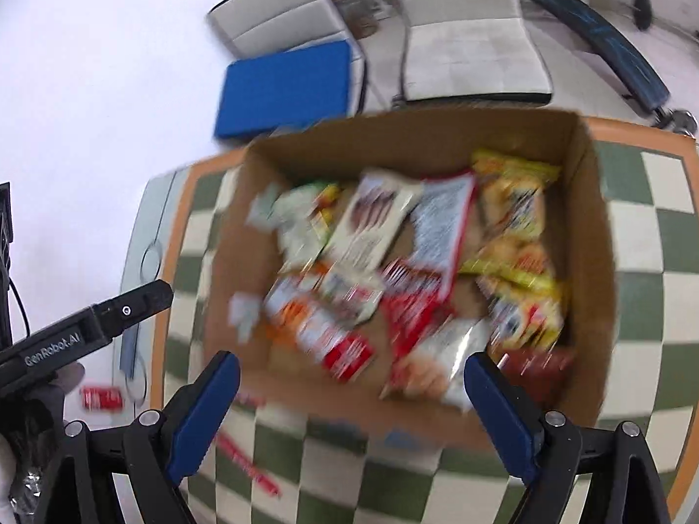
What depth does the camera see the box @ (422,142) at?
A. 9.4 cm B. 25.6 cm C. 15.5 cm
B
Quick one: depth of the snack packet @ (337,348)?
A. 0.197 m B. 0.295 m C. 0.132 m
B
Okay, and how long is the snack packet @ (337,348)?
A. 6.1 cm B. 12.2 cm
B
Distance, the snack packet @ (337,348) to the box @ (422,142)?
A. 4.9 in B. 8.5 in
B
